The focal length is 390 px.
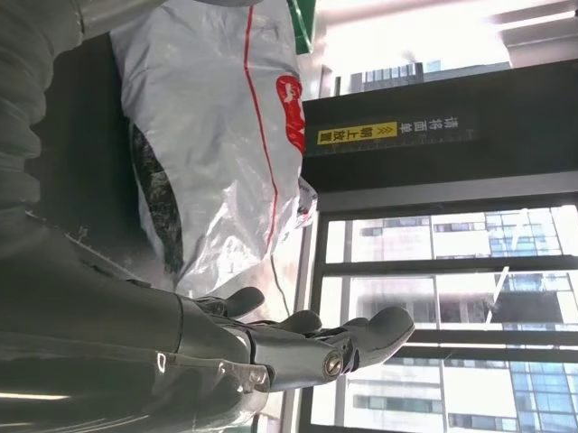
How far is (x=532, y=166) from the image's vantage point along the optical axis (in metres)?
0.341

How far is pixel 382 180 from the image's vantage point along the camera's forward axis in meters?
0.391

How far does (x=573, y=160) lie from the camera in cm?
33.0

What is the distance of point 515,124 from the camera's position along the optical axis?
0.365 m

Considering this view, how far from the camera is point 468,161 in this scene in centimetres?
36.7

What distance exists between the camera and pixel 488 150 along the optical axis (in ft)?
1.194

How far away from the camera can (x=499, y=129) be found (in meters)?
0.368

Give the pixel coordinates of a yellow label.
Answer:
[357, 136]

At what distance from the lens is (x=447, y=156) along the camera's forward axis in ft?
1.236
